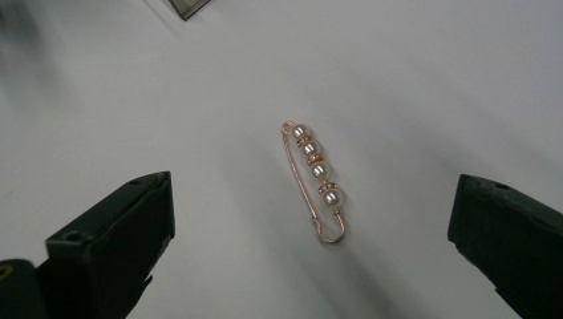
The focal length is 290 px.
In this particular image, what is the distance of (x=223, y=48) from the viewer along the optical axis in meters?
0.215

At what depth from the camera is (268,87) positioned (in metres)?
0.194

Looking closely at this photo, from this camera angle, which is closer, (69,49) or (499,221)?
(499,221)

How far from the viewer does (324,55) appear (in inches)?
7.68

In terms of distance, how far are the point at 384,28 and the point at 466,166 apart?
0.344ft

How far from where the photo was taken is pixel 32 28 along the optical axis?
271 mm

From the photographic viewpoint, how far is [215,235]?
0.164 m

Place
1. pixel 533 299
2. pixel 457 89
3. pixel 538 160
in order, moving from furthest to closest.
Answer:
1. pixel 457 89
2. pixel 538 160
3. pixel 533 299

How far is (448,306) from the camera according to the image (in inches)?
5.15

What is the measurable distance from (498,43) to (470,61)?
21 mm

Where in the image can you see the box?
(187, 5)

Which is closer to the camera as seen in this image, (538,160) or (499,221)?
(499,221)

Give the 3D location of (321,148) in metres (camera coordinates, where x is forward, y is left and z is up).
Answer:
(0.171, -0.024, 0.007)

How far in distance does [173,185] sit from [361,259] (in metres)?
0.119

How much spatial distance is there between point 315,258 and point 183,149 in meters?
0.108

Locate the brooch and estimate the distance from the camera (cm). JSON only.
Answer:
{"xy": [316, 176], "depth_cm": 16.3}

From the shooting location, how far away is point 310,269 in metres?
0.148

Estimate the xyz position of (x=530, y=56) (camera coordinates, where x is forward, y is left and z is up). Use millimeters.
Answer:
(166, -144, 59)

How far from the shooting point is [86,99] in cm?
22.4
